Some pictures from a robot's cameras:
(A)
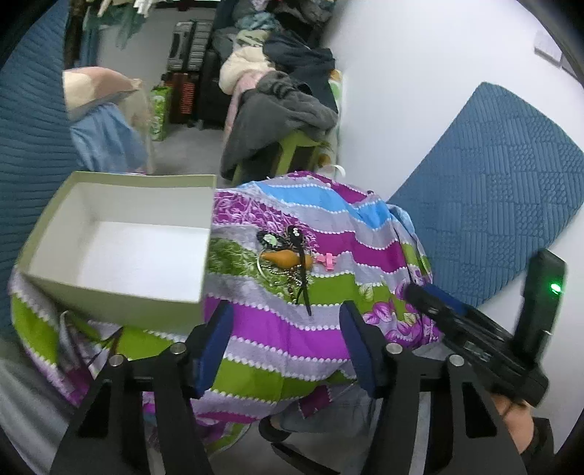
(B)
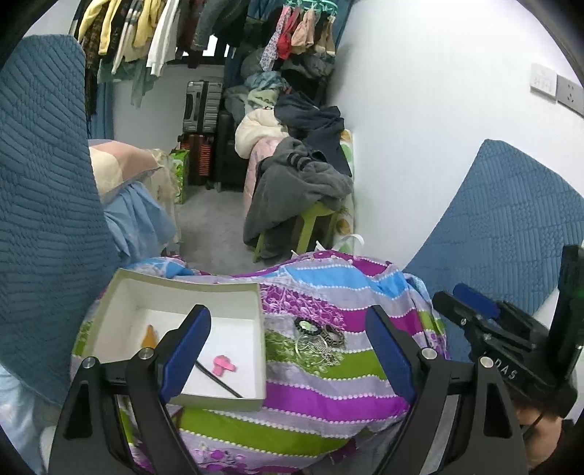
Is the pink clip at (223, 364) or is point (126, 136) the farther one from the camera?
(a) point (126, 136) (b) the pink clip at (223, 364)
a
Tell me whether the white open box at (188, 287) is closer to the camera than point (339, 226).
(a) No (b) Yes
b
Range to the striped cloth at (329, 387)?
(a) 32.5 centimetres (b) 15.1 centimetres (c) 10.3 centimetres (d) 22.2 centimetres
a
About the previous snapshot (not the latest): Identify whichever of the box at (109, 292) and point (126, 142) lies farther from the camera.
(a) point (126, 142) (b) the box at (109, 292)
a
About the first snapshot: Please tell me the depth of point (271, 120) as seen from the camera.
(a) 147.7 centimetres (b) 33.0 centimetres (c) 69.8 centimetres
c
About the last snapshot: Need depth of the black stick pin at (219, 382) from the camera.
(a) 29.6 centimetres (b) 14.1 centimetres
a
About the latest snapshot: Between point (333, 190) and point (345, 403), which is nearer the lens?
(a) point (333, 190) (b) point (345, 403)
b
